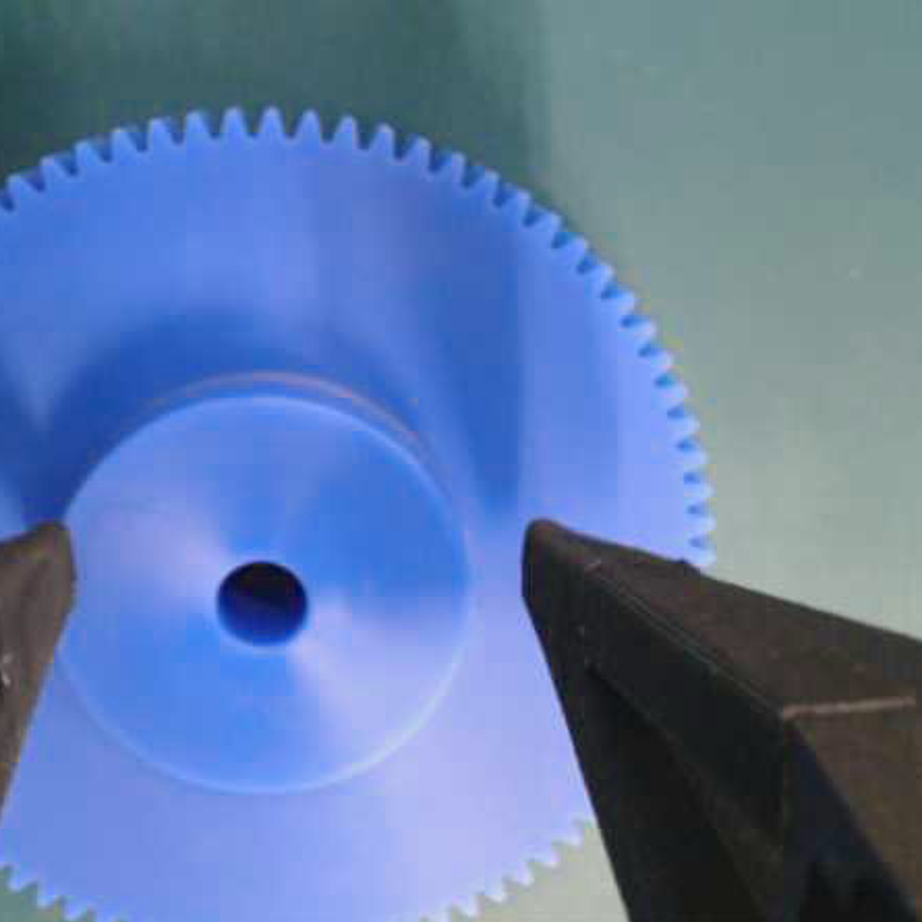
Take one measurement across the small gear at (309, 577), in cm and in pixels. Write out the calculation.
Actual size ≈ 11.7 cm
Endpoints: (43, 162), (502, 877)
Size in pixels = sqrt((502 - 43)^2 + (877 - 162)^2) = 850 px
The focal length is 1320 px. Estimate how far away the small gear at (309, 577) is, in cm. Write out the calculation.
Depth = focal length * actual size / size in pixels = 1320 * 11.7 / 850 = 18.2 cm
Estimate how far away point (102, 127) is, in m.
0.183
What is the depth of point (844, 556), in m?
0.201
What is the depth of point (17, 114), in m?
0.182
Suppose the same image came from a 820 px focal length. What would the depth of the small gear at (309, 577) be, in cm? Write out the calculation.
Depth = focal length * actual size / size in pixels = 820 * 11.7 / 850 = 11.3 cm
